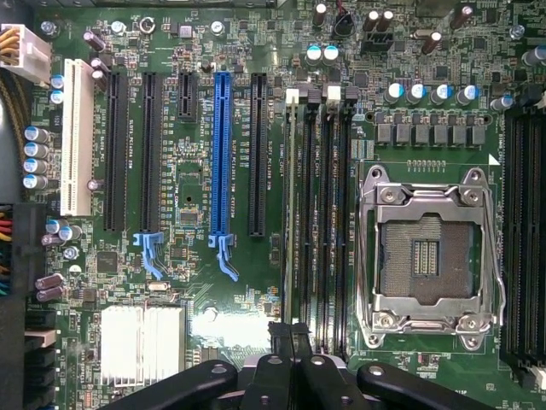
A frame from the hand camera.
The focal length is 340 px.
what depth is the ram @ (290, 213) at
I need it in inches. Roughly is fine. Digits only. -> 7
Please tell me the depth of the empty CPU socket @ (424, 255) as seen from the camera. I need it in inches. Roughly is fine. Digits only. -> 7
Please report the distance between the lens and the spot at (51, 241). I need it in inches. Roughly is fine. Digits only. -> 7
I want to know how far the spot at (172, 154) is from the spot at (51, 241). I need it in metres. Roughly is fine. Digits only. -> 0.08
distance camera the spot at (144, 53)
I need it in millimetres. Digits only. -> 195
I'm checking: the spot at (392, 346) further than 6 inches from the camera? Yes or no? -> yes
